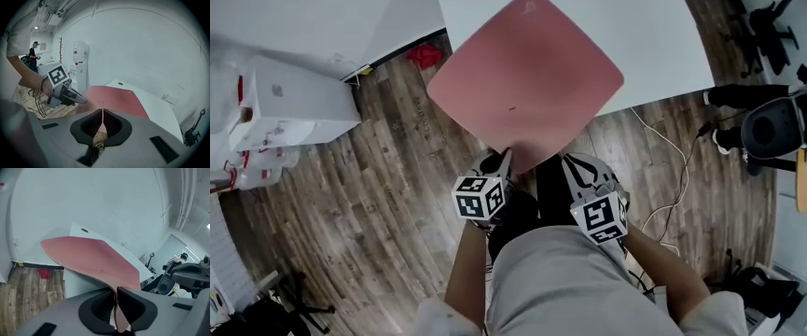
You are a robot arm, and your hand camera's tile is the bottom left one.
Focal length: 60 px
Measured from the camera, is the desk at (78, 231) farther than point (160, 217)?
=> No.
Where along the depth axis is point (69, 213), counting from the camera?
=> Depth: 0.544 metres.
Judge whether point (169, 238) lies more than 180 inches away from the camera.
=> No.
